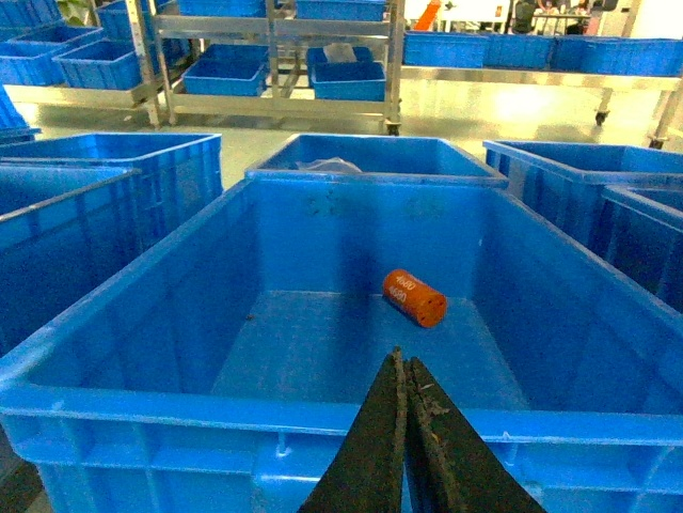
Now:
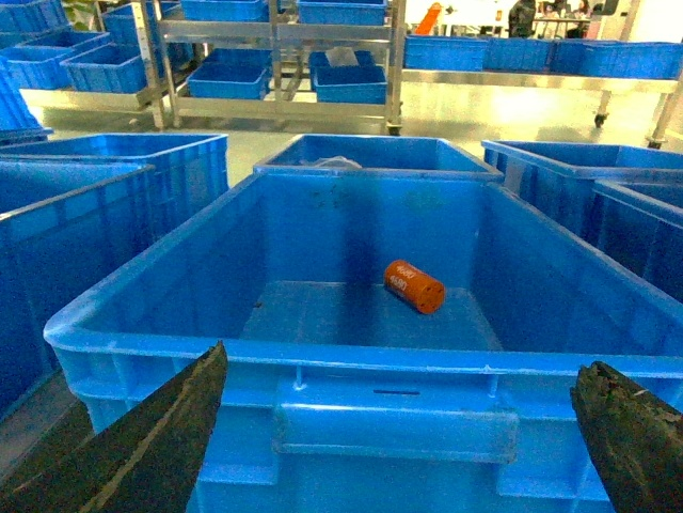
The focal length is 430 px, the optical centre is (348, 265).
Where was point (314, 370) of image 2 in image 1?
[300, 434]
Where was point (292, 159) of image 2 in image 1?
[287, 162]
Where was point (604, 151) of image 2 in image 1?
[609, 151]
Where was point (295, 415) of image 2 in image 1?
[276, 490]
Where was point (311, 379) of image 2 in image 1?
[296, 443]
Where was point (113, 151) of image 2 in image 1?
[103, 151]
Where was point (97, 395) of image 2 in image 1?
[45, 461]
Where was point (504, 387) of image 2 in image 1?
[524, 453]
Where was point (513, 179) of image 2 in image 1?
[516, 182]
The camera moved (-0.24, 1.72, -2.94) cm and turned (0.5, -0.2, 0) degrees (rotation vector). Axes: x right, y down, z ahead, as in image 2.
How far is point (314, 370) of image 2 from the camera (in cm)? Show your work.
In image 1: (300, 434)
Lens distortion: small
With the camera's turn undone = (300, 434) rotated by (-0.5, 0.2, 0) degrees = (301, 438)
Shift in y = 438 - 370 = 68 px
Pixels from centre = 438 - 265 = 173 px
Depth = (focal length * move down - pixels from centre * move ahead) / shift = (430 * 1.72 - 173 * (-2.94)) / 68 = (739.6 - (-508.62)) / 68 = 1248.22 / 68 = 18.4 cm
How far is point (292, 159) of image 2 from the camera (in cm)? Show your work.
In image 1: (287, 162)
Lens distortion: small
With the camera's turn undone = (287, 162) rotated by (-0.5, 0.2, 0) degrees = (289, 166)
Shift in y = 166 - 159 = 7 px, too small to triangulate
Depth by eye: about 82.0 cm
